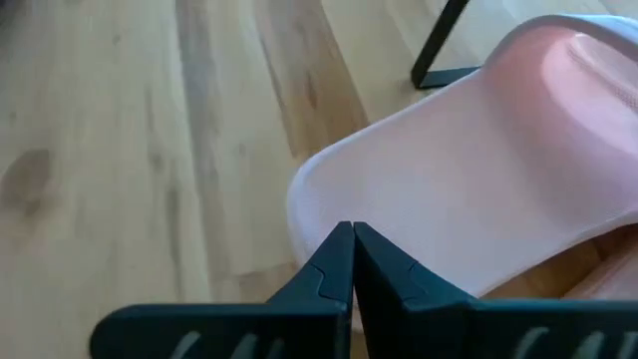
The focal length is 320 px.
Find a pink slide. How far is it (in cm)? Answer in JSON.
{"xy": [488, 178], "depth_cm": 14.7}
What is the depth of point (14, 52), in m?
0.158
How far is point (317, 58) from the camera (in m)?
0.186
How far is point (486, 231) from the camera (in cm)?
13.8
